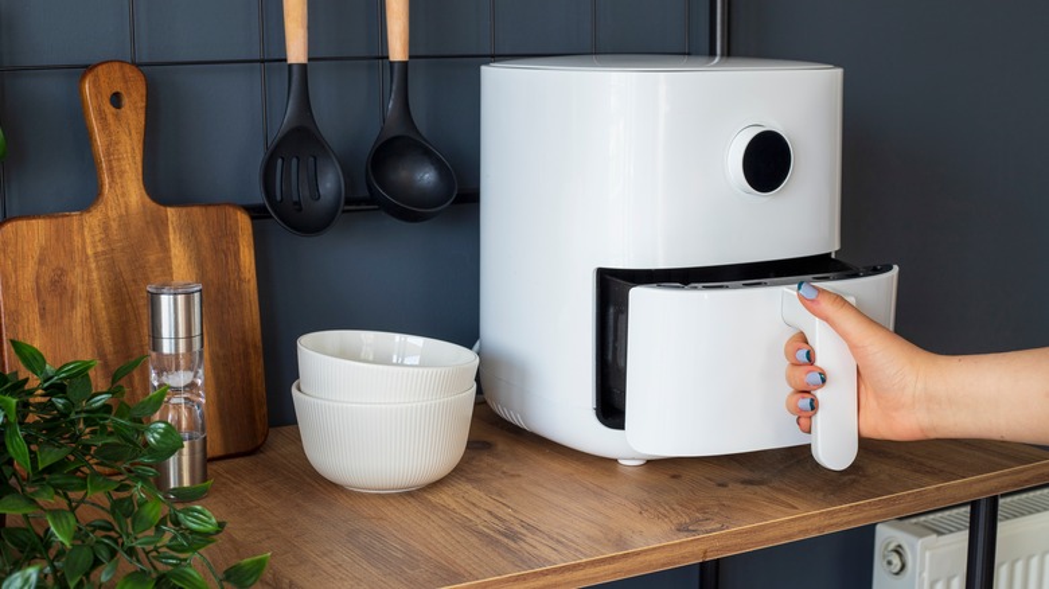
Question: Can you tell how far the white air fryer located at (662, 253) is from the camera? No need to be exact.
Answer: 144 cm

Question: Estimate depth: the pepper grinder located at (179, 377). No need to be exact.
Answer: 142 cm

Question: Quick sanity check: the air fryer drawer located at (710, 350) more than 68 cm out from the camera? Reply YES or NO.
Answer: YES

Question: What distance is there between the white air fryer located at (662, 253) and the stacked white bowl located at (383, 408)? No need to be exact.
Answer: 24 cm

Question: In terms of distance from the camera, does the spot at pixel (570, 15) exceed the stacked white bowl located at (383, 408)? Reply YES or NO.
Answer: YES

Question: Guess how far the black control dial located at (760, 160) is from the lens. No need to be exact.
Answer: 145 cm

